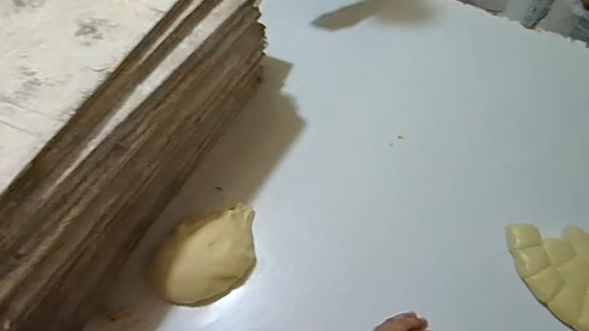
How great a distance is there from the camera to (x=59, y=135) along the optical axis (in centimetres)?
44.1

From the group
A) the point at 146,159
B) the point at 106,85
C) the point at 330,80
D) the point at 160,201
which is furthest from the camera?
the point at 330,80

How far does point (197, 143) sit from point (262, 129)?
160mm

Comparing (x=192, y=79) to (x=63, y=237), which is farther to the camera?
(x=192, y=79)

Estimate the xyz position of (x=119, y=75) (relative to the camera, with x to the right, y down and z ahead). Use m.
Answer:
(-0.197, -0.101, 0.489)

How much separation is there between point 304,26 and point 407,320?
2.353ft

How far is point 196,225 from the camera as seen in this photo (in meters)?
0.634

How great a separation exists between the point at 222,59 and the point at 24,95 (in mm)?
246

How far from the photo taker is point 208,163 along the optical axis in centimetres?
80.2

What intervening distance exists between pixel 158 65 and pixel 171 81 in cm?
2.3

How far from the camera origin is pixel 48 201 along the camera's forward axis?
0.443 m

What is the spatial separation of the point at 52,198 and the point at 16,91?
125 mm

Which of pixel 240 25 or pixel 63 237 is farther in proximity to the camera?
pixel 240 25

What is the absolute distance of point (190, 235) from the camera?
0.620 metres

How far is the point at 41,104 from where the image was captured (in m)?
0.456

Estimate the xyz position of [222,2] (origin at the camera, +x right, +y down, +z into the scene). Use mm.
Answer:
(-98, -226, 597)

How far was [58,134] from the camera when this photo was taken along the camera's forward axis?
1.444 ft

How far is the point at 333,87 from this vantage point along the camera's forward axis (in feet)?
3.378

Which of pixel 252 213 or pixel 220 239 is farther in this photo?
pixel 252 213

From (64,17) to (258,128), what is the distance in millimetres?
369

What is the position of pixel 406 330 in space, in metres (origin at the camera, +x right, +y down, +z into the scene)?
(0.160, 0.234, 0.557)

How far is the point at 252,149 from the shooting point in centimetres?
82.2

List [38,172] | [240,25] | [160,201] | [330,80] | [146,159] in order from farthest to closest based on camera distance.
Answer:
[330,80] > [160,201] > [240,25] > [146,159] > [38,172]
